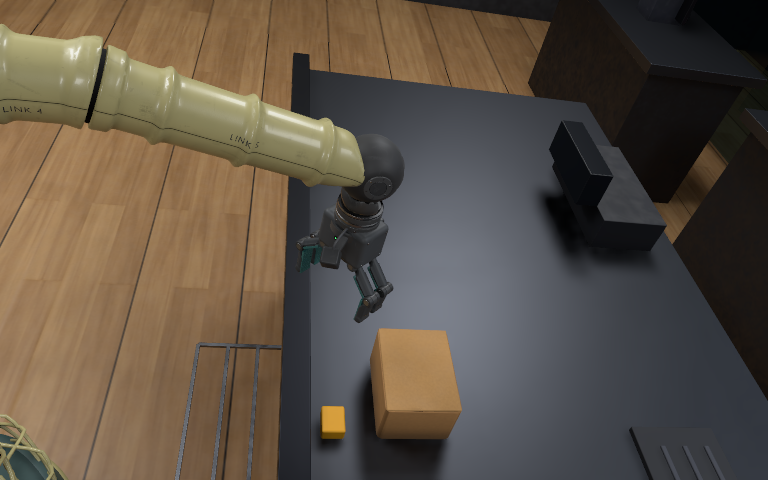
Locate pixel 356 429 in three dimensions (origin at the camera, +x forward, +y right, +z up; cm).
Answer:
(104.6, -4.7, -32.5)

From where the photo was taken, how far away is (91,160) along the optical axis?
2765 millimetres

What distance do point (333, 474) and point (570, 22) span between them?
130.01 inches

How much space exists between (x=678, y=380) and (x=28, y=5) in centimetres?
402.5

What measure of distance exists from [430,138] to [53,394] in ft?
4.680

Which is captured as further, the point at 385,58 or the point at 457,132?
the point at 385,58

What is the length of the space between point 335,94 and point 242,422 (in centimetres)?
108.6

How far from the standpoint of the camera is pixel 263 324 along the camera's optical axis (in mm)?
2279

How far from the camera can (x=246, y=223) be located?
2653 mm

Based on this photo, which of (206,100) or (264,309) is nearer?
(206,100)

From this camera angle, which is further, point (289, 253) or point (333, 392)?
point (289, 253)

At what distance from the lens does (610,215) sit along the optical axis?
1.484 metres

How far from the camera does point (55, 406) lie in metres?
1.906

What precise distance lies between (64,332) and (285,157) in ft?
5.812

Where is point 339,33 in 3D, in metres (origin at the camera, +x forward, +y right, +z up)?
(4.158, -0.303, 1.407)

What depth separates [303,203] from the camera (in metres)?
1.378

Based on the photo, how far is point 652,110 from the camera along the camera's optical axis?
9.615 ft

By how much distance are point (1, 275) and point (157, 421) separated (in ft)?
2.826

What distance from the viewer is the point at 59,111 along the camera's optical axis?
0.583 m

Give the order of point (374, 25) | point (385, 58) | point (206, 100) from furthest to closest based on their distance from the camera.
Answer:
point (374, 25)
point (385, 58)
point (206, 100)

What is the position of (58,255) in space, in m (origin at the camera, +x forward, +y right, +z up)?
(2.338, -1.247, -0.059)

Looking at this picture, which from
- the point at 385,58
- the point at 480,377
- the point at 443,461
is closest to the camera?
the point at 443,461

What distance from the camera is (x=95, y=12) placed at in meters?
3.754
